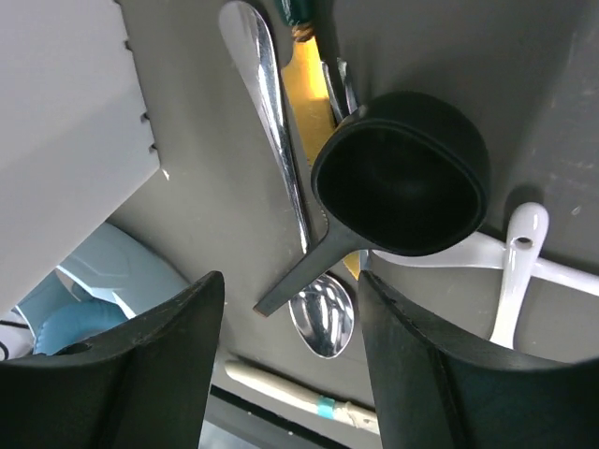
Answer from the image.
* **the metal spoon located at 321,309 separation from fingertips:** 1.9 inches
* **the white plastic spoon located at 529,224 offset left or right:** 2.8 inches right
